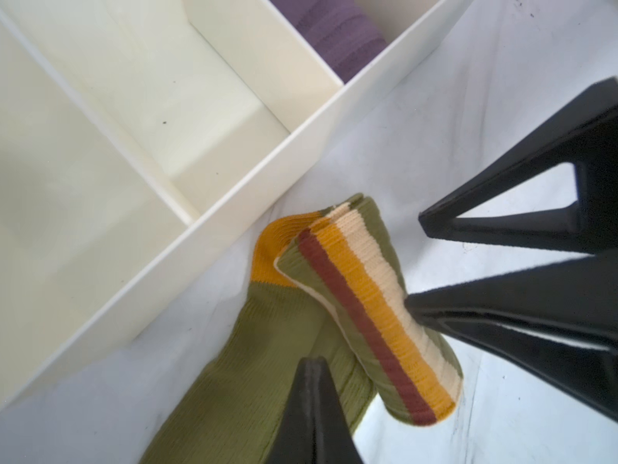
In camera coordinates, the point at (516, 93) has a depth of 20 cm.
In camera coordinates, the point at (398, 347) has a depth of 11 cm.
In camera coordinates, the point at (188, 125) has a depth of 15 cm.
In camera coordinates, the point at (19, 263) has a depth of 13 cm.
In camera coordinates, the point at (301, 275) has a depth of 12 cm.
